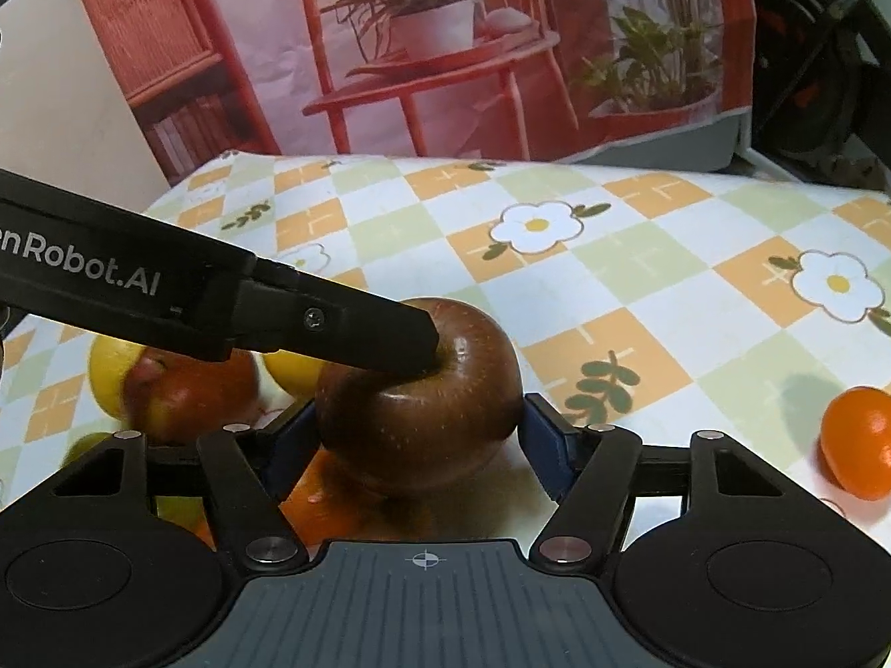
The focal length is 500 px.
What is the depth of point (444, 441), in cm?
11.6
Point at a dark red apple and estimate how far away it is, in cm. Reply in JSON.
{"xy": [176, 397], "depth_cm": 18.2}
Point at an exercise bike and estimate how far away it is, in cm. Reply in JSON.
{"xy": [815, 89], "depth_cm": 77.8}
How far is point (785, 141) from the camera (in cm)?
93.9
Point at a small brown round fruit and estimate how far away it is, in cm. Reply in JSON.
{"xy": [418, 436], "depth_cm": 11.5}
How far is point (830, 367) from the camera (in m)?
0.157
